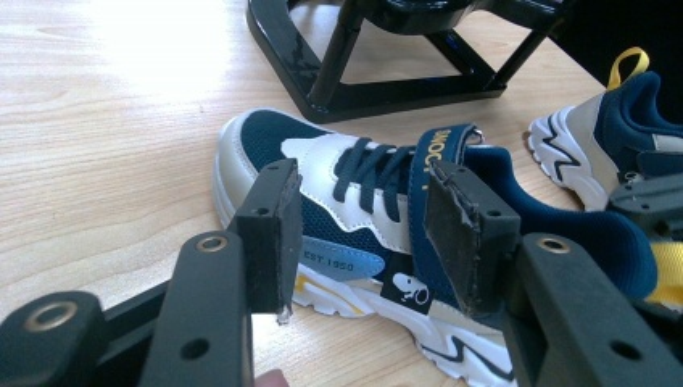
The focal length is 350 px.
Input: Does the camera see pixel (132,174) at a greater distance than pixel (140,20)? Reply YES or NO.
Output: NO.
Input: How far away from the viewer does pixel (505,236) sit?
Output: 76 millimetres.
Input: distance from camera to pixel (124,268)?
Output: 167 millimetres.
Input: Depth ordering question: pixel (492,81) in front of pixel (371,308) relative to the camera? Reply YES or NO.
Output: NO.
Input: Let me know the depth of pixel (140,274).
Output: 167 millimetres.
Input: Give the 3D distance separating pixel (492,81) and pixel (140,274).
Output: 388 millimetres.
